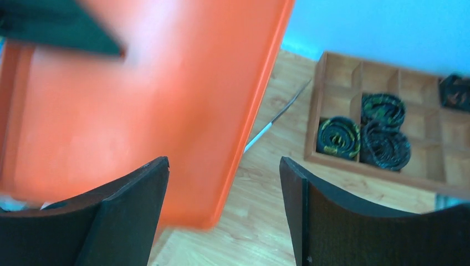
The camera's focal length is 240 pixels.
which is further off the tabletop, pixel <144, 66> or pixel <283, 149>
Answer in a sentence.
Pixel <144, 66> is higher.
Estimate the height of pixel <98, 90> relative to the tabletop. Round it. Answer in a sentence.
Its height is 0.30 m.
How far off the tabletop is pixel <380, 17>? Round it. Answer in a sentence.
It's 0.14 m up.
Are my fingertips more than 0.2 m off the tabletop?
yes
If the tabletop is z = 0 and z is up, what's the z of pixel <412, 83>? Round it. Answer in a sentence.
It's 0.04 m up.
